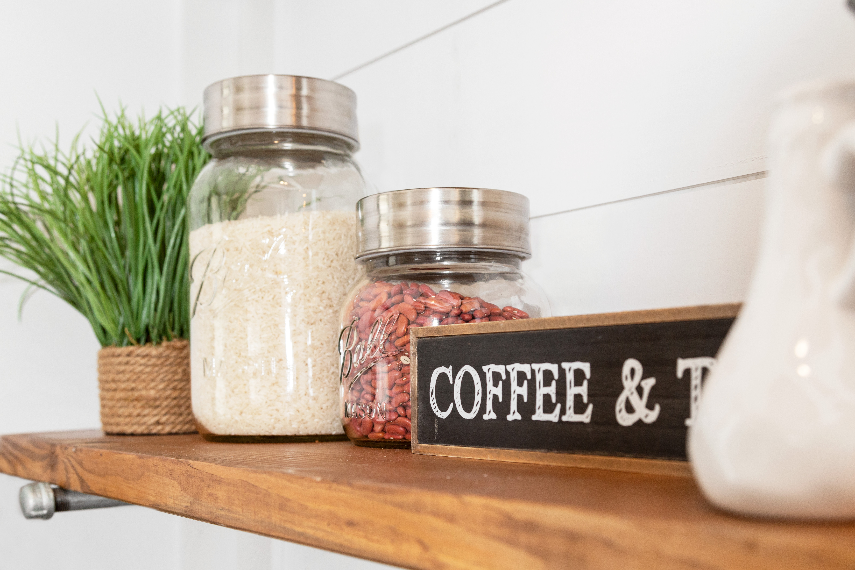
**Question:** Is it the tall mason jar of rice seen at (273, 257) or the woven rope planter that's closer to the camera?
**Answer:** The tall mason jar of rice.

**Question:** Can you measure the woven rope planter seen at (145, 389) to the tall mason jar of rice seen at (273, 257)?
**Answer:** 193 mm.

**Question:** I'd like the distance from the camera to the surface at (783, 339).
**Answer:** 430 mm.

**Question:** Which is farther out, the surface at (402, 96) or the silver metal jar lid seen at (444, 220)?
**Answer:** The surface at (402, 96).

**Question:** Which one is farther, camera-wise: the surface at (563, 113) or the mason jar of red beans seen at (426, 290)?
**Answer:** The surface at (563, 113).

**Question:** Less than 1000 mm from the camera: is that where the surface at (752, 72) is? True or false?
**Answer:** True.

